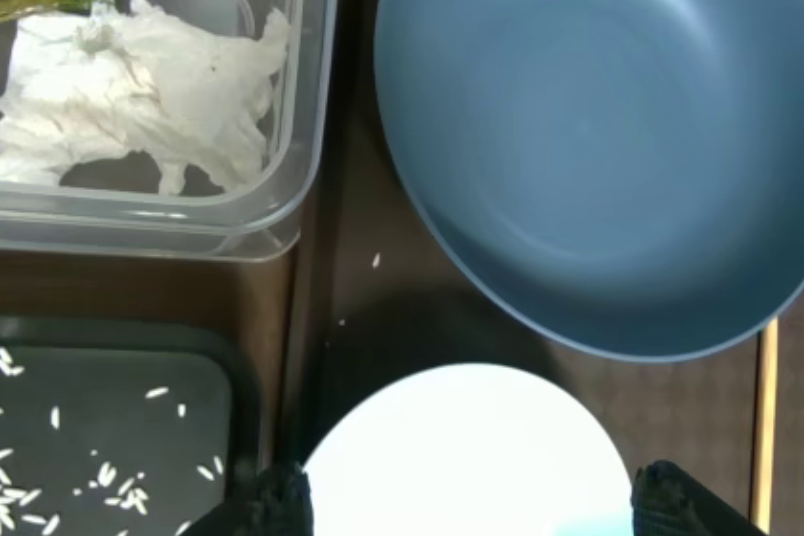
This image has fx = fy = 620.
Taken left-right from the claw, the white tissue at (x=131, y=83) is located 99 millimeters to the left.
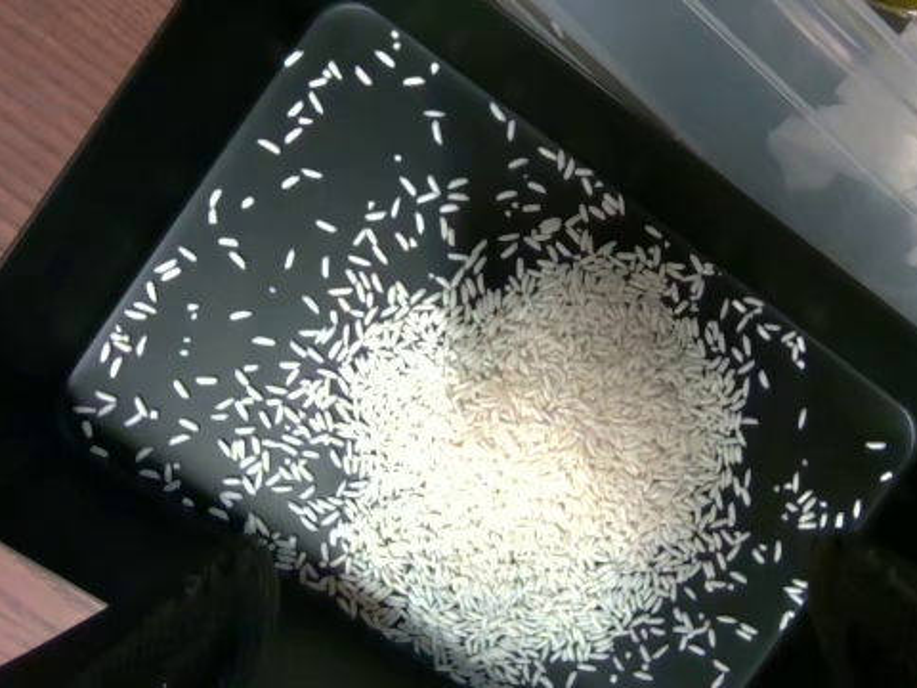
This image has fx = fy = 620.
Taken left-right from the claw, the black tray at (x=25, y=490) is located 144 millimeters to the left.
